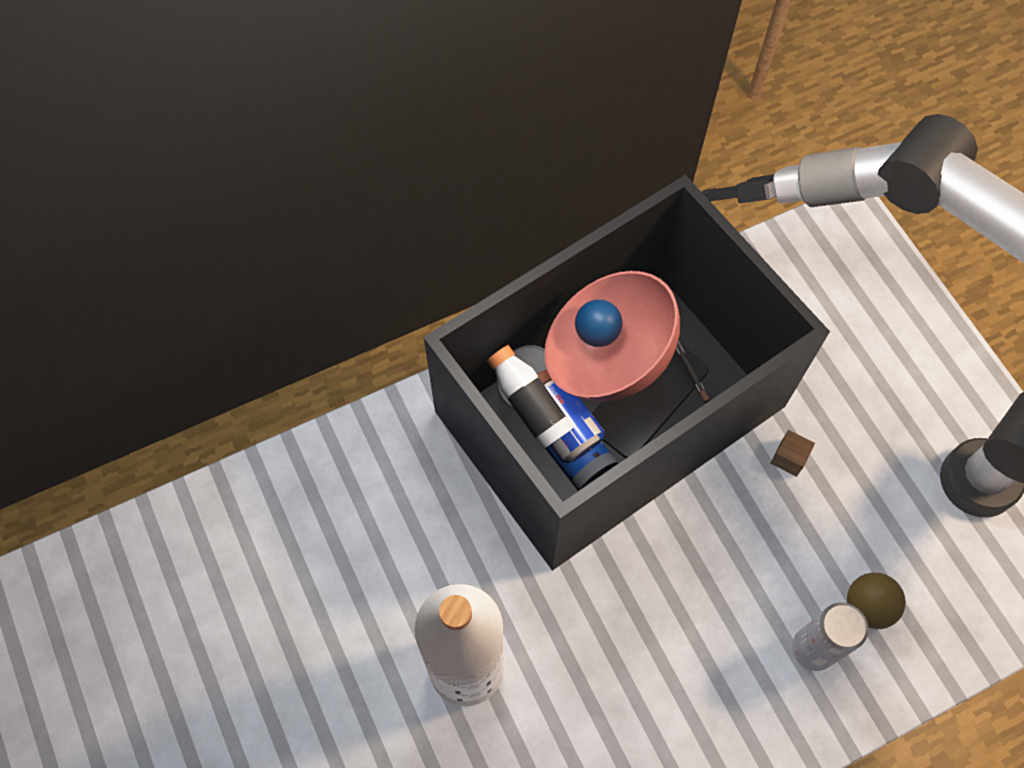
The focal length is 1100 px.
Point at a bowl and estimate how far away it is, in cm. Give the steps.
Location: (628, 351)
Edge pixels: (562, 389), (666, 285)
Apparent size = √((666 − 562)² + (389 − 285)²) = 147 px
True size ≈ 16.9 cm
Distance = focal length × true size ÷ apparent size = 1100 × 16.9 ÷ 147 = 126.5 cm
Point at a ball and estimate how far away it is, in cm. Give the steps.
Location: (877, 599)
Edge pixels: (859, 576), (897, 621)
Apparent size = √((897 − 859)² + (621 − 576)²) = 59 px
True size ≈ 6.5 cm
Distance = focal length × true size ÷ apparent size = 1100 × 6.5 ÷ 59 = 121.2 cm
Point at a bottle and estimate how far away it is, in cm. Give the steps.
Location: (461, 643)
Edge pixels: (418, 646), (502, 644)
Apparent size = √((502 − 418)² + (646 − 644)²) = 84 px
True size ≈ 8.2 cm
Distance = focal length × true size ÷ apparent size = 1100 × 8.2 ÷ 84 = 107.4 cm
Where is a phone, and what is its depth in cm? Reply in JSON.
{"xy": [647, 407], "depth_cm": 137.0}
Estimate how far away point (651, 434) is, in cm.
135.7
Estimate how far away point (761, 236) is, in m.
1.554
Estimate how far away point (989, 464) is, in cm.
131.3
